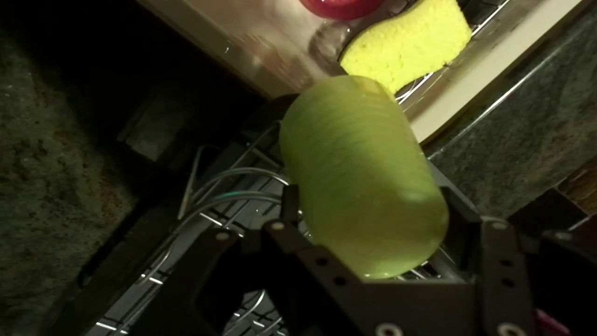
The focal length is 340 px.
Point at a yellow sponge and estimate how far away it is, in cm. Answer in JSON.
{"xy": [403, 49], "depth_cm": 32.7}
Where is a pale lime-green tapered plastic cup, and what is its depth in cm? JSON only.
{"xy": [374, 206], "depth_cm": 13.1}
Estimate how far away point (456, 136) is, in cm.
32.8
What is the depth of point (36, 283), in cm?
36.3
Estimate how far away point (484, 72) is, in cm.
32.8
